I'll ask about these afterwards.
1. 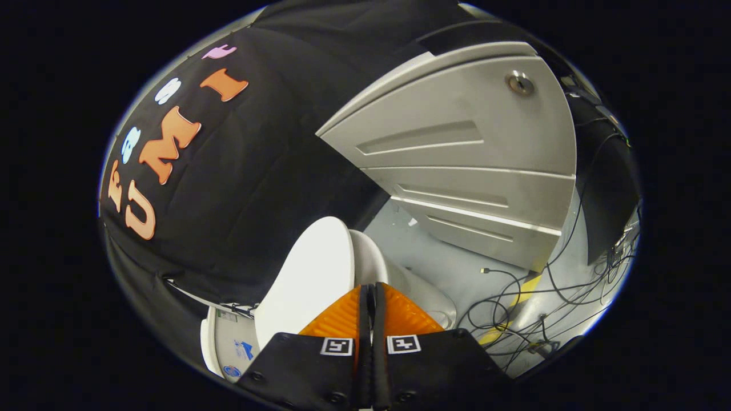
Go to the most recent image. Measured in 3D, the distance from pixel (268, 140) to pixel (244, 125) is 17.2cm.
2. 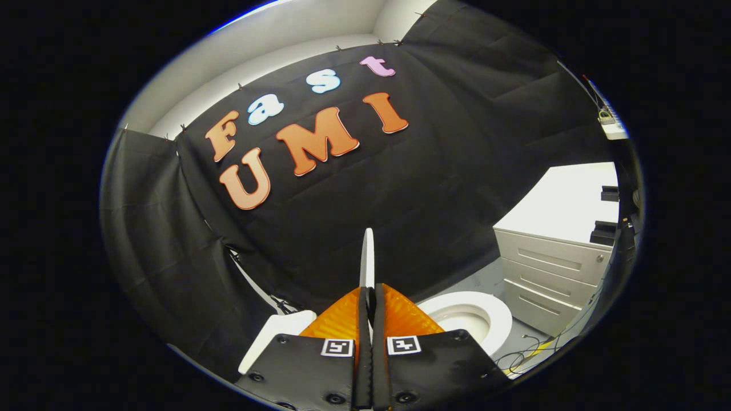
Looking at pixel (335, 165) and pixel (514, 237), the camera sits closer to pixel (514, 237).
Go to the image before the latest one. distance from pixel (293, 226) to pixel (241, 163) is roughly 50.0cm
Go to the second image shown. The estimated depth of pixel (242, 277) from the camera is 99.8cm.
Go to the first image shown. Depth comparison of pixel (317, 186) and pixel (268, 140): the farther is pixel (317, 186).
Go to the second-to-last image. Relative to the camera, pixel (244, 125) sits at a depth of 67.8cm.
